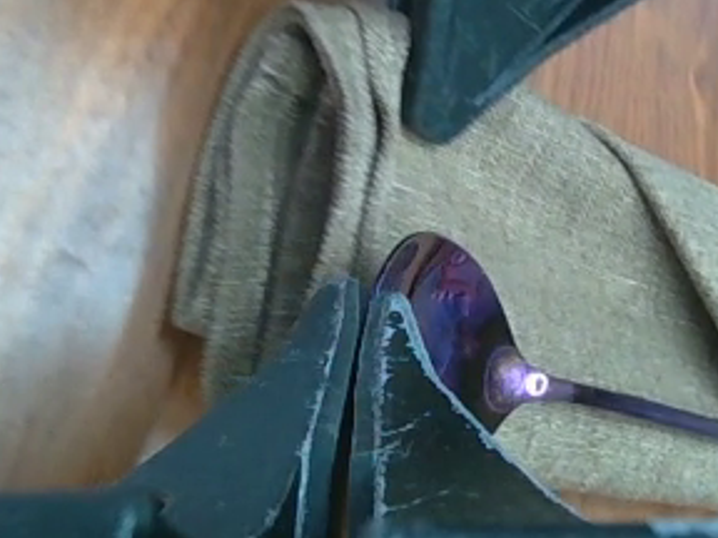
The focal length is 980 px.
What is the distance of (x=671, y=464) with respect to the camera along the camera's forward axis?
8.57 inches

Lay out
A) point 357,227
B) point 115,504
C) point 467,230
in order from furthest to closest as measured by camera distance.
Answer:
point 467,230 → point 357,227 → point 115,504

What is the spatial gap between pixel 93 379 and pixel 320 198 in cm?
5.0

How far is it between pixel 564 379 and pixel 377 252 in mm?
55

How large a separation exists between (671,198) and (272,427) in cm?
15.5

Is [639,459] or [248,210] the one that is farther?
[639,459]

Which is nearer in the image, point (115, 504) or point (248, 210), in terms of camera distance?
point (115, 504)

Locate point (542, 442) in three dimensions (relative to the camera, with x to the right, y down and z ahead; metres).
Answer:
(0.036, 0.034, 0.196)

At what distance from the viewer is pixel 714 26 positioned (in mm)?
297

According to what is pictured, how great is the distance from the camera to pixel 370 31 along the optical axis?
172 mm

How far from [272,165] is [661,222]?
0.317ft

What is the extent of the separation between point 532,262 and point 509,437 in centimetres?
3.7

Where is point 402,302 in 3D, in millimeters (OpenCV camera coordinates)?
(6, 4, 136)

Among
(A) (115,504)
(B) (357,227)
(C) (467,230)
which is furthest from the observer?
(C) (467,230)

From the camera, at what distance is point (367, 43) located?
6.73 inches

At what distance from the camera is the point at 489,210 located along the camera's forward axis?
0.652 ft

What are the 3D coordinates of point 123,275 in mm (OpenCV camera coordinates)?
(-42, 1, 179)

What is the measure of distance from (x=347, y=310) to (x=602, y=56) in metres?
0.159

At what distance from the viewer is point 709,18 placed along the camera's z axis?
0.970 ft

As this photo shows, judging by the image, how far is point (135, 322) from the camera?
0.179 metres

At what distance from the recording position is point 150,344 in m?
0.180

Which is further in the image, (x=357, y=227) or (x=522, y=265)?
(x=522, y=265)

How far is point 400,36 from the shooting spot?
17.9 centimetres
